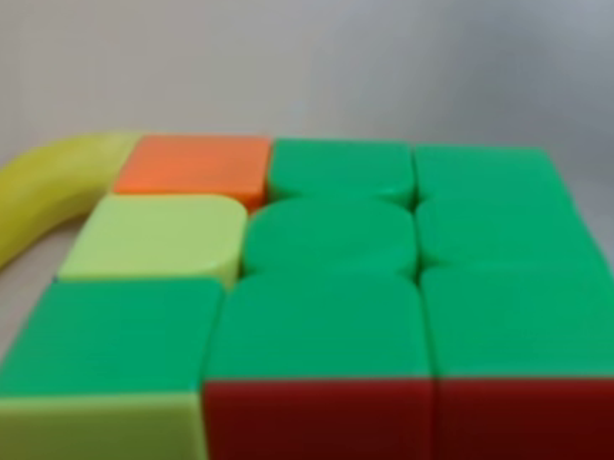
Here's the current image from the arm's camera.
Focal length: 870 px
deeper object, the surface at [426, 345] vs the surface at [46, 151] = The surface at [46, 151]
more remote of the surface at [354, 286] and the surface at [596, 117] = The surface at [596, 117]
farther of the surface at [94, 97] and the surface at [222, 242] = The surface at [94, 97]
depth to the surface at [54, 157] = 37.6 cm
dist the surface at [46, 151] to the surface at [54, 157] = 0.6 cm
